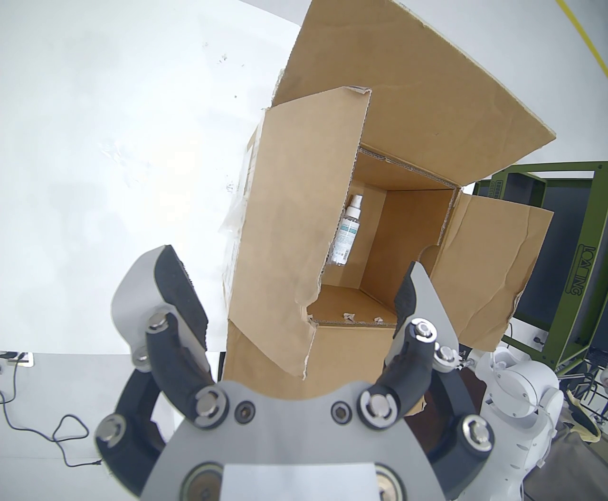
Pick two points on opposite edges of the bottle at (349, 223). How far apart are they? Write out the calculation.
Actual span ~ 14.2 cm
Opposite edges: (337, 265), (358, 194)
Apparent span = sqrt((358 - 337)**2 + (265 - 194)**2) = 74 px
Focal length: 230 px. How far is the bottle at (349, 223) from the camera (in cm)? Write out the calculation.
Depth = focal length * actual span / apparent span = 230 * 14.2 / 74 = 44.1 cm
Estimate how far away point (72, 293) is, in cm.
33.5
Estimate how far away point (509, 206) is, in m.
0.316
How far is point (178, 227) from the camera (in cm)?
36.7
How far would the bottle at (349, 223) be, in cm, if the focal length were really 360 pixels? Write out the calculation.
Depth = focal length * actual span / apparent span = 360 * 14.2 / 74 = 69.1 cm
